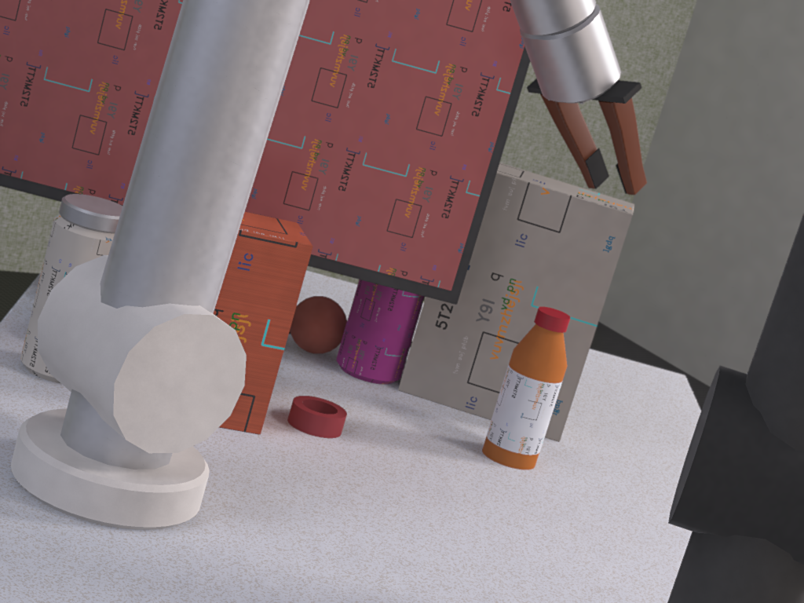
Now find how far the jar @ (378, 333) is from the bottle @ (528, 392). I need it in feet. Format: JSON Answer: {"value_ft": 0.6}
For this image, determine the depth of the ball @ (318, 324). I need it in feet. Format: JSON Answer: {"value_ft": 6.0}
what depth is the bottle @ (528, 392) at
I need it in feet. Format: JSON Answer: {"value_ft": 5.5}
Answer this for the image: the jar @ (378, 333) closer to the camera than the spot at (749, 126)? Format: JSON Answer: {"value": true}
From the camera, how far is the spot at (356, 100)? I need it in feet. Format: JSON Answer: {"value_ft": 5.6}
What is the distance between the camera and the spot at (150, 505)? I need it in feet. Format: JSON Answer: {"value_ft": 4.4}
